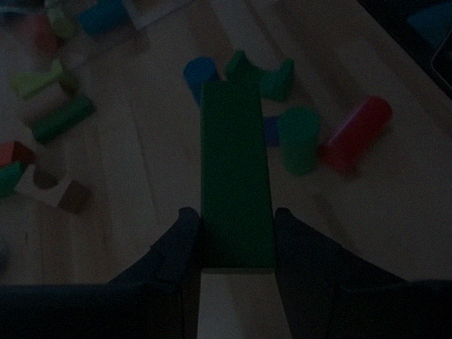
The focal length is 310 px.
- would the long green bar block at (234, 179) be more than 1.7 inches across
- No
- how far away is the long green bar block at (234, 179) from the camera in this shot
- 4.1 inches
